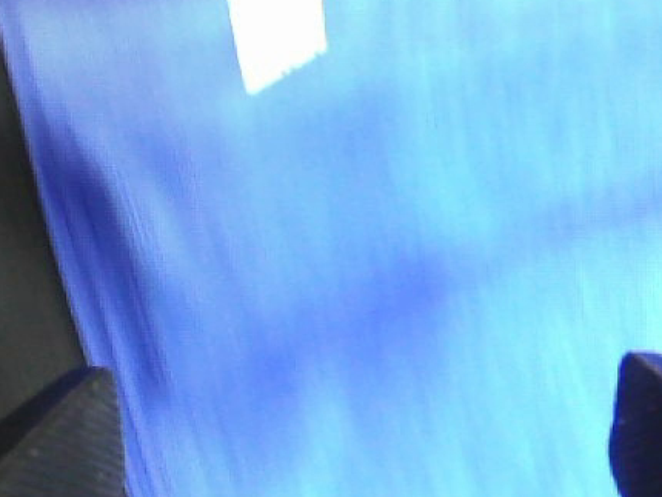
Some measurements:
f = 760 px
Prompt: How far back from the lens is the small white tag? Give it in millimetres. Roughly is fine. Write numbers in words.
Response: two hundred six millimetres

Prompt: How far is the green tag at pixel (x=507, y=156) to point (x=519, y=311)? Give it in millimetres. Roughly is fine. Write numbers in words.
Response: not in frame

